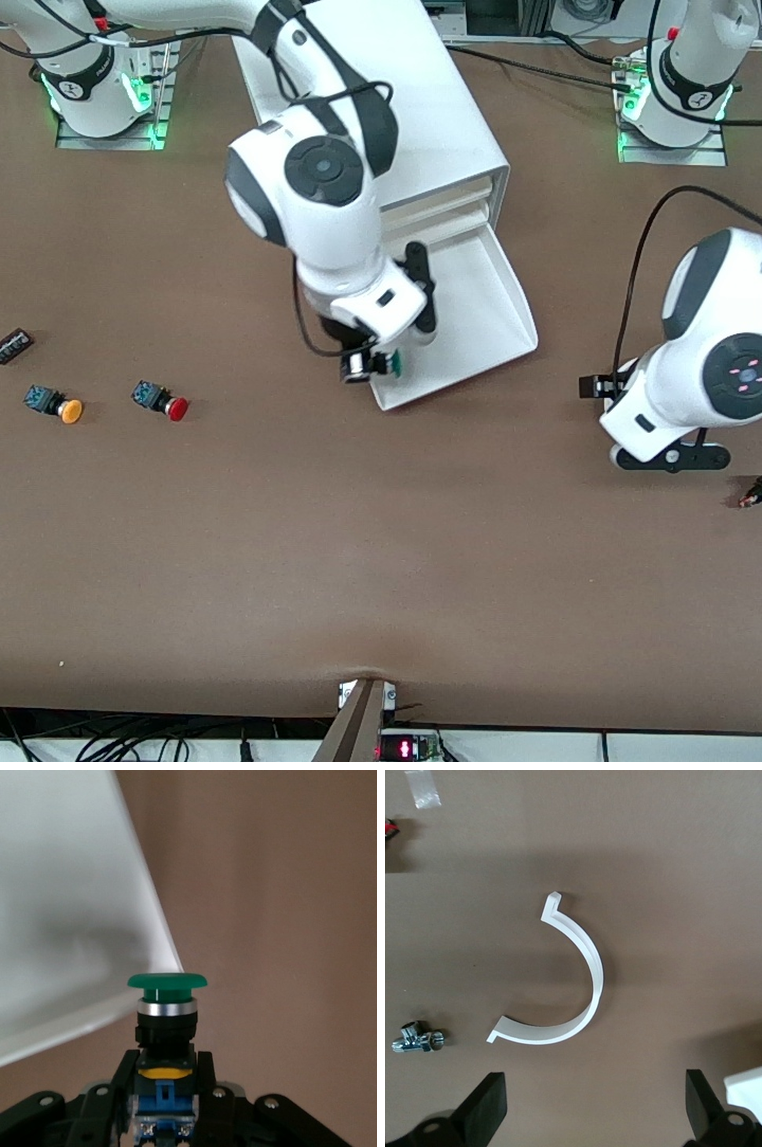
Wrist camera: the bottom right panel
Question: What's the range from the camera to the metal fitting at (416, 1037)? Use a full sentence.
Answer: The metal fitting at (416, 1037) appears at a camera distance of 14.6 inches.

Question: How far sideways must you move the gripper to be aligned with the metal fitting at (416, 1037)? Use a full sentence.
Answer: The side-to-side move that centers the gripper on the metal fitting at (416, 1037) is 9.3 inches left.

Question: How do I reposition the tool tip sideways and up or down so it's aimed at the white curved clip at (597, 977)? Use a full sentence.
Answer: The alignment correction needed for the white curved clip at (597, 977) in the gripper's frame is 0.4 inches left and 1.3 inches up.

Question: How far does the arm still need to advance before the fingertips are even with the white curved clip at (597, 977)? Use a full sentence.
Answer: Depth-wise, along the approach, the white curved clip at (597, 977) lies in front of the fingers by 6.0 inches.

